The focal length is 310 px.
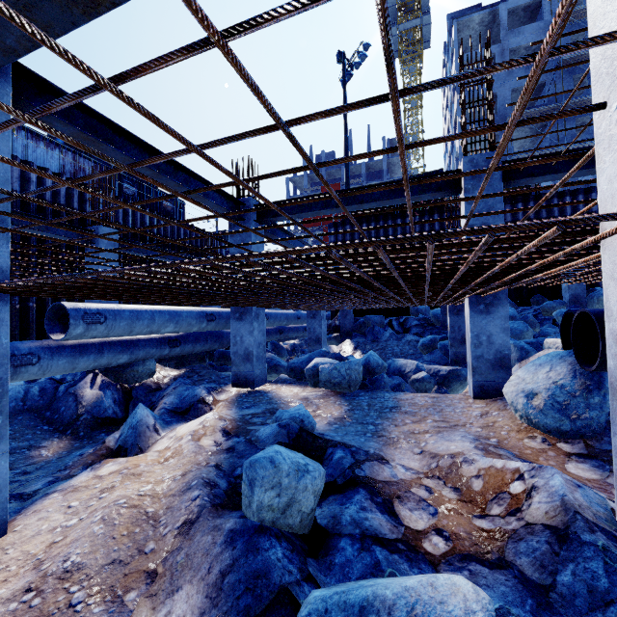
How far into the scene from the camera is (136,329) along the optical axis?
6.51 m

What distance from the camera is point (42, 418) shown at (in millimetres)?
6176

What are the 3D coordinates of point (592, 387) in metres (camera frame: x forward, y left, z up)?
(3.48, -3.20, -0.89)

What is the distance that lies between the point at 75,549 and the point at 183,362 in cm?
787

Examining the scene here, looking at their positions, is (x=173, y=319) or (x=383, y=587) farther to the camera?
(x=173, y=319)

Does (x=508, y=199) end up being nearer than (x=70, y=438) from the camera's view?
No

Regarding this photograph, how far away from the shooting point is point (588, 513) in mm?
2086

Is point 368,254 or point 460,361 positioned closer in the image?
point 368,254

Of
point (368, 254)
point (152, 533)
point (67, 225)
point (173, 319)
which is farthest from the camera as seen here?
point (67, 225)

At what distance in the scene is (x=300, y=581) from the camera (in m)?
1.93

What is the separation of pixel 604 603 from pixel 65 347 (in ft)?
24.3

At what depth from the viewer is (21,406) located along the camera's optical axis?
20.5 feet

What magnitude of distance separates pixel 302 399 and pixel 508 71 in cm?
3978

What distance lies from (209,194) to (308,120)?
544 cm

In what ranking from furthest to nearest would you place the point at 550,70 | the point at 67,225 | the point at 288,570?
the point at 67,225, the point at 550,70, the point at 288,570

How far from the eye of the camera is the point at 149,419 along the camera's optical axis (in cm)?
515

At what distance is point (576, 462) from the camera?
309 cm

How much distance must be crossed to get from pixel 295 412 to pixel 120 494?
2.03m

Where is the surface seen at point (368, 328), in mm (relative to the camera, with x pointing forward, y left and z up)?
(16344, -3192, -1047)

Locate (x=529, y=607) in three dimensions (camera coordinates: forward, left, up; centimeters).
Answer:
(173, -124, -168)

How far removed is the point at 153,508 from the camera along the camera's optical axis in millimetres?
2775

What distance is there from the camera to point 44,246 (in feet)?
10.9

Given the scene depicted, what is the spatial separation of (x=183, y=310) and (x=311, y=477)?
6.47m
